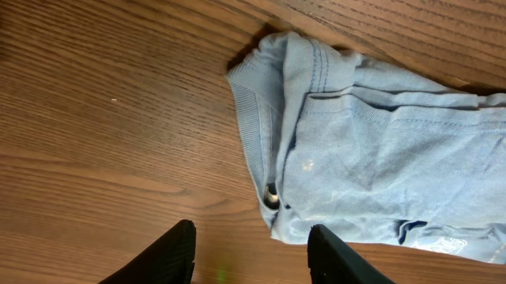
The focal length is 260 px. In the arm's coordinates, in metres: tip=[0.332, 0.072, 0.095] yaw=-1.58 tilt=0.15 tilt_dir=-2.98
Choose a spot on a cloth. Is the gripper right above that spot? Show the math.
Cloth: pixel (375, 144)
Where the gripper would land: (249, 107)
Offset right in the image ≈ 0.087 m
Offset up in the image ≈ -0.019 m
Image right, in the arm's axes = (cos(yaw), sin(yaw)) = (cos(-1.58), sin(-1.58)) = (-0.009, -1.000)
Image up, in the arm's axes = (-sin(yaw), cos(yaw)) = (1.000, -0.009)
Move = offset right · image right + offset up · image up = 0.087 · (-0.009, -1.000) + (-0.019) · (1.000, -0.009) = (-0.020, -0.087) m
Target = tip + move = (0.332, 0.072) + (-0.020, -0.087) = (0.312, -0.015) m
Distance to move = √((-0.020)² + (-0.087)²) = 0.089 m
Lined up (within 0.02 m)? 0.089 ≥ 0.02, so no
